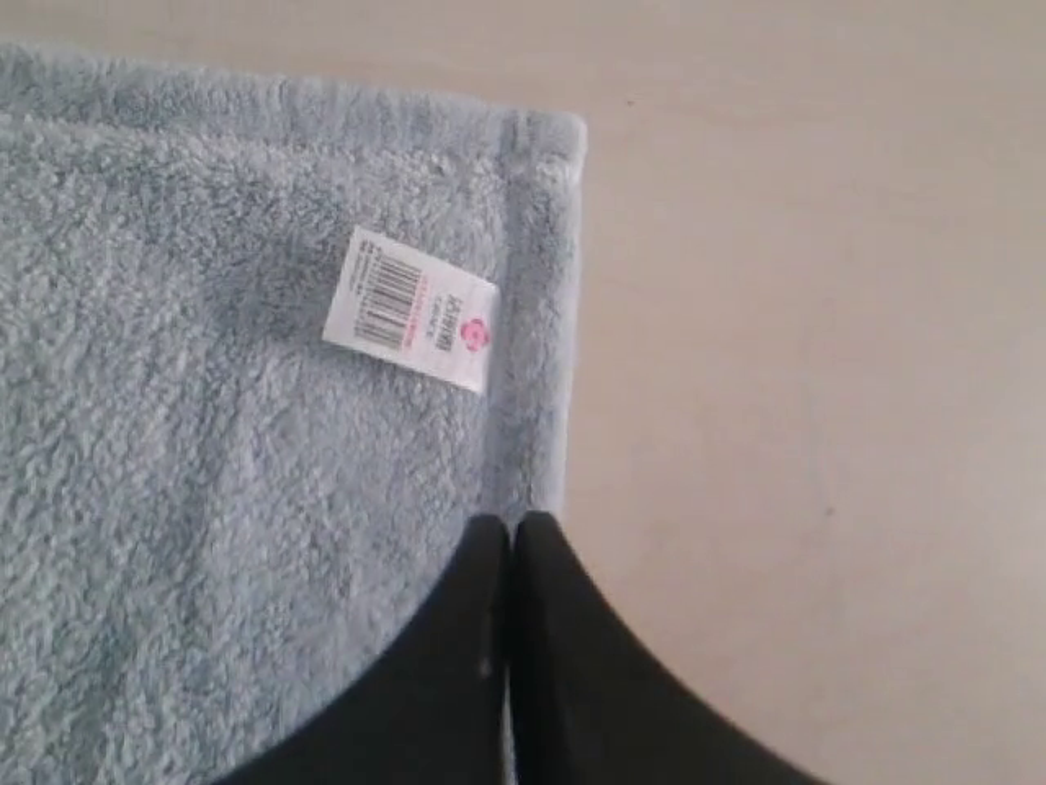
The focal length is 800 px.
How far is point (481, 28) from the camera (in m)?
0.234
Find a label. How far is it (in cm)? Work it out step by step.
Pixel: (411, 313)
Opposite edges: (337, 282), (493, 335)
Apparent size = sqrt((493 - 337)^2 + (335 - 282)^2) = 165 px
Physical size: about 4.3 cm
Depth = focal length * physical size / apparent size = 800 * 4.3 / 165 = 20.8 cm
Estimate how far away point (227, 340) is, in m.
0.201
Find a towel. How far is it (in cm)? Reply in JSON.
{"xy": [196, 493], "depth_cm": 19.5}
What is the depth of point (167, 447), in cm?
19.4
